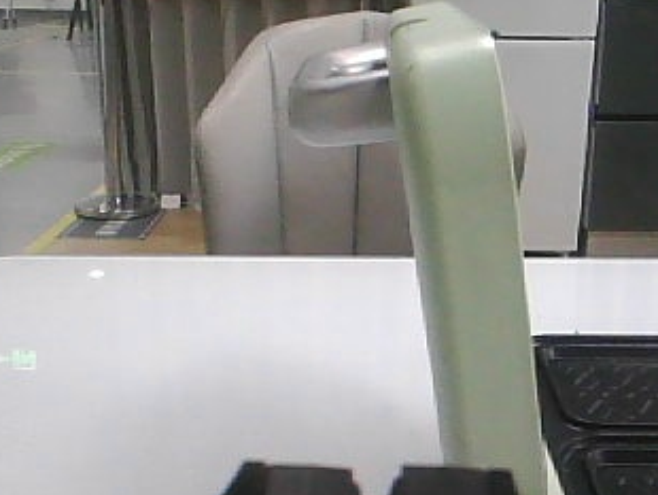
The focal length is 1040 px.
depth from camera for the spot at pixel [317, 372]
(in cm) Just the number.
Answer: 69.6
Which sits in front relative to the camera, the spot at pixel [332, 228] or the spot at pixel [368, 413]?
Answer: spot at pixel [368, 413]
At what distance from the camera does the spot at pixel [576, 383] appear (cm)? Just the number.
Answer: 53.2
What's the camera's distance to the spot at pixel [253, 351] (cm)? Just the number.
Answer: 73.0
